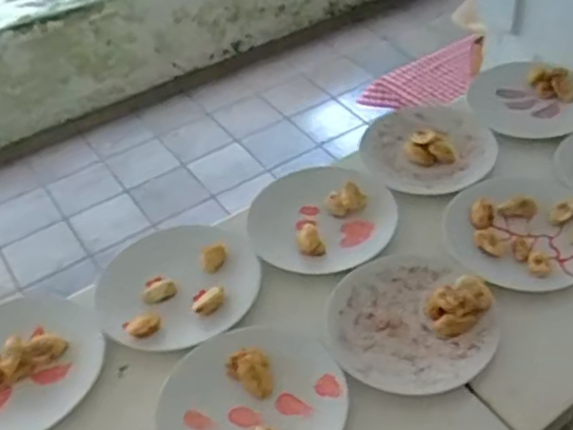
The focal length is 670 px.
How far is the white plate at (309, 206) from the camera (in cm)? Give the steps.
Edges: (246, 220), (398, 220)
Real span ≈ 20.8 cm
Span in pixels = 398 − 246 = 152 px
Distance = focal length × real span / span in pixels = 670 × 20.8 / 152 = 91.7 cm
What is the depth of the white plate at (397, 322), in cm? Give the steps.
Edges: (325, 325), (499, 325)
Real span ≈ 20.4 cm
Span in pixels = 499 − 325 = 174 px
Distance = focal length × real span / span in pixels = 670 × 20.4 / 174 = 78.6 cm
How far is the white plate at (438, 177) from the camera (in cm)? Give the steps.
Edges: (360, 157), (497, 144)
Real span ≈ 20.6 cm
Span in pixels = √((497 − 360)² + (157 − 144)²) = 138 px
Distance = focal length × real span / span in pixels = 670 × 20.6 / 138 = 100.0 cm
